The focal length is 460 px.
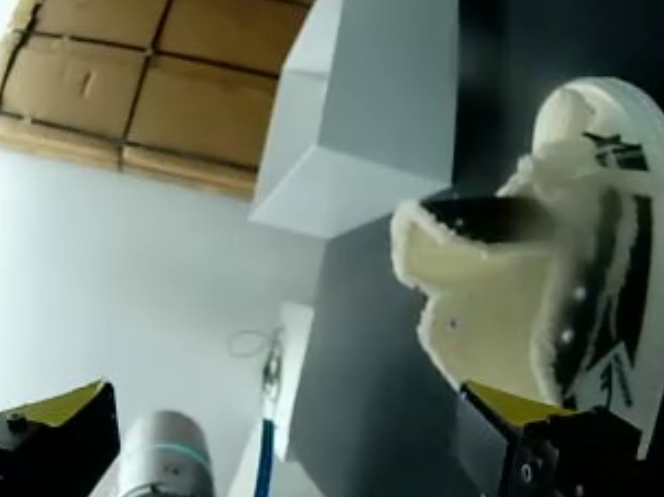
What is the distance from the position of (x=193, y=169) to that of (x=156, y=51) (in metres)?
0.451

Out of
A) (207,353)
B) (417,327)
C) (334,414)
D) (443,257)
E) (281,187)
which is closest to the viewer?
(443,257)

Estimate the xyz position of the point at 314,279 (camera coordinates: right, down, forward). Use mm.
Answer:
(-61, 106, 1615)

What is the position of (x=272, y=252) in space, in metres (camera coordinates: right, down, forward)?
(-0.202, 0.015, 1.578)

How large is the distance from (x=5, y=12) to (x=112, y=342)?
1392 millimetres

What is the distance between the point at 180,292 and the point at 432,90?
1.232m

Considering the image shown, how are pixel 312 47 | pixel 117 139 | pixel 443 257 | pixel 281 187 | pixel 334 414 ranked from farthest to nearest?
pixel 117 139 → pixel 312 47 → pixel 334 414 → pixel 281 187 → pixel 443 257

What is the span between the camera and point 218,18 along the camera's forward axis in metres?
1.464

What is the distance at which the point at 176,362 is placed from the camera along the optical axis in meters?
1.453

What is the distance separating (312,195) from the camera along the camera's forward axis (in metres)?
0.554

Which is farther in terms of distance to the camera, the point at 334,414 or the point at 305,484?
the point at 305,484

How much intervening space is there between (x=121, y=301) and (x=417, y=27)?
130.8cm

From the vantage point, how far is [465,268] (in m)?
0.229

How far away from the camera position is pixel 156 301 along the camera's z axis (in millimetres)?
1450

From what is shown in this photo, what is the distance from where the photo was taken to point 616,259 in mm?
176

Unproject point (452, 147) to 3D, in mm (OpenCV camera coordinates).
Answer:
(122, -100, 448)

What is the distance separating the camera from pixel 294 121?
0.757m

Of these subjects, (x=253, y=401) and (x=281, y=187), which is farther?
(x=253, y=401)

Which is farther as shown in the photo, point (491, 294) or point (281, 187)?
point (281, 187)

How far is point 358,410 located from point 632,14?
0.482 m

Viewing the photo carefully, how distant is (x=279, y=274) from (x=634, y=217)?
1441 millimetres

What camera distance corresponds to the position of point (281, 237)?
62.51 inches

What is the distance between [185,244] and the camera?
4.898 ft
